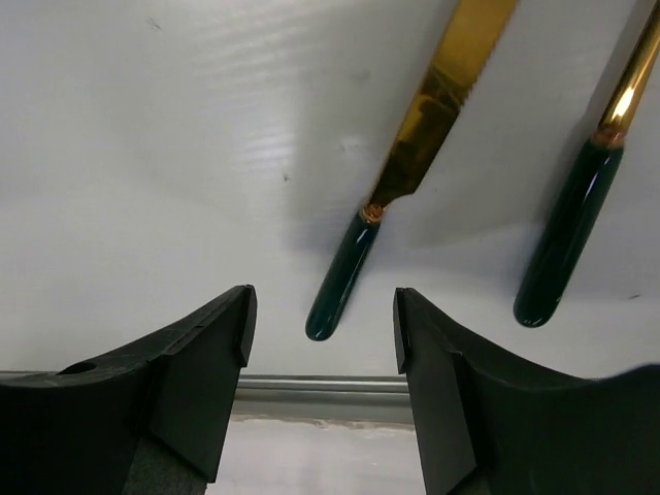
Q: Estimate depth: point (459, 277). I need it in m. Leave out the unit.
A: 0.166
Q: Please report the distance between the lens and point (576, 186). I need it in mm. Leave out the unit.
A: 124
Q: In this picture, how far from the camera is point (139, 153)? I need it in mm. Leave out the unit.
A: 154
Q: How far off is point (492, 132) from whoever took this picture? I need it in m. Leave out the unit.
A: 0.123
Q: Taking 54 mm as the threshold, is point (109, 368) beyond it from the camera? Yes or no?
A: Yes
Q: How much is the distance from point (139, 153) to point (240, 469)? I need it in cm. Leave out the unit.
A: 32.9
